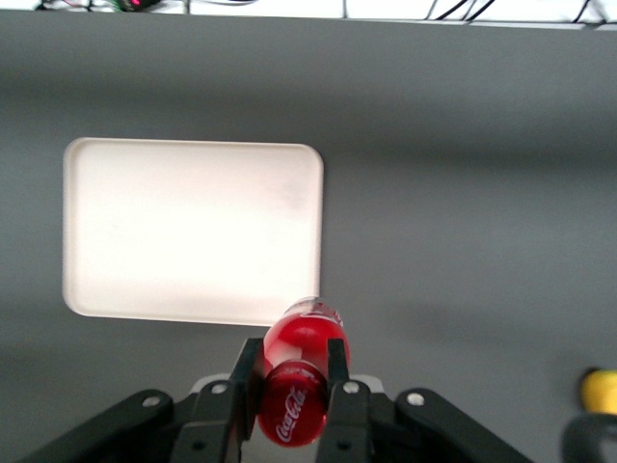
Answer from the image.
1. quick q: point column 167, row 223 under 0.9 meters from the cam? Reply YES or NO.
YES.
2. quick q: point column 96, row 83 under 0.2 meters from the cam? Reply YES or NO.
NO.
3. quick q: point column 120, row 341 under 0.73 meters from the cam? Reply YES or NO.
YES.
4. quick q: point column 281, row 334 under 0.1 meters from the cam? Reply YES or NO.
NO.
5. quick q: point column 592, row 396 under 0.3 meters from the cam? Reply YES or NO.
NO.
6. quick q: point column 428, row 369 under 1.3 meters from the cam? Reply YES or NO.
YES.
